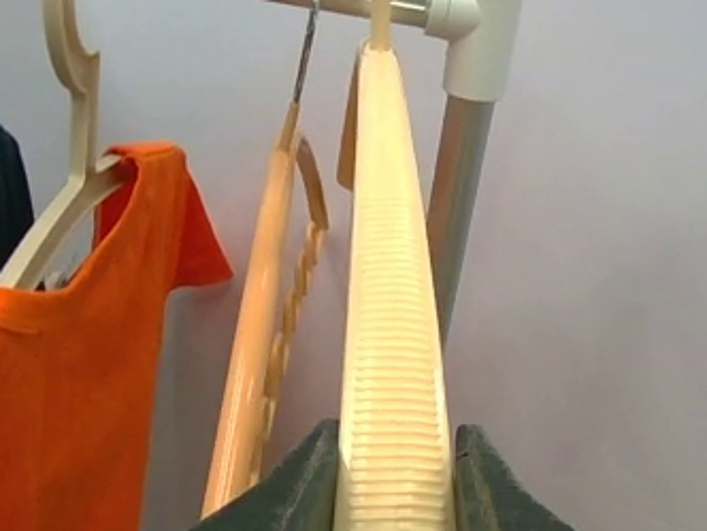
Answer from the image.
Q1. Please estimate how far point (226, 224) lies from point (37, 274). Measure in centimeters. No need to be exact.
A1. 33 cm

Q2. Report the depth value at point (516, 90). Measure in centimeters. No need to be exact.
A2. 51 cm

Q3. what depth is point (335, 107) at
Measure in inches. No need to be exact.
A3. 22 in

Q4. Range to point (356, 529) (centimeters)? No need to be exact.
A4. 11 cm

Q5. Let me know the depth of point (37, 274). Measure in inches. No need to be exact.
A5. 12 in

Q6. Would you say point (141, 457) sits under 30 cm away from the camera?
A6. nope

